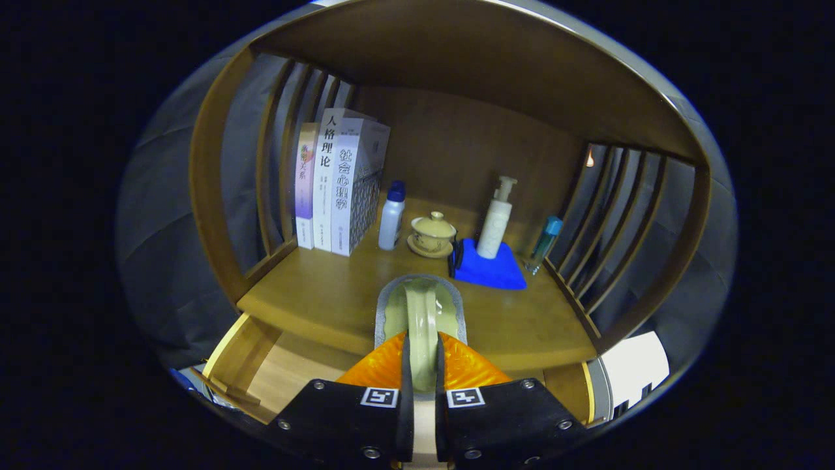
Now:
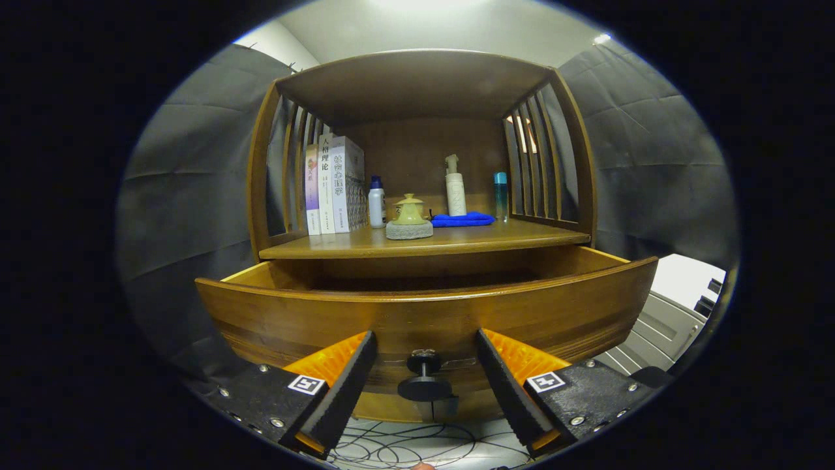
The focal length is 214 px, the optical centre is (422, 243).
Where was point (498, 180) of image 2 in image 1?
[550, 229]
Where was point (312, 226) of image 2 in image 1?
[303, 238]
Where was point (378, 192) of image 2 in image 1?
[397, 207]
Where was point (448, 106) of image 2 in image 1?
[534, 104]
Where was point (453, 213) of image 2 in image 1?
[482, 251]
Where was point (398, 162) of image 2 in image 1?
[436, 155]
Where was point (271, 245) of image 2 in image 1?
[246, 285]
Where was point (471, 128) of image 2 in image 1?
[546, 137]
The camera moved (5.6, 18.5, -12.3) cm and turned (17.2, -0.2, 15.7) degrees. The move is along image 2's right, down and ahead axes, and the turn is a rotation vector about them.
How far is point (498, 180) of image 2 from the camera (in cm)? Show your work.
In image 1: (550, 229)
Lens distortion: too large to triangulate
Depth by eye: about 48.2 cm
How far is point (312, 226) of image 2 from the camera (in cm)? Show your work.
In image 1: (303, 238)
Lens distortion: too large to triangulate
Depth by eye: about 42.9 cm
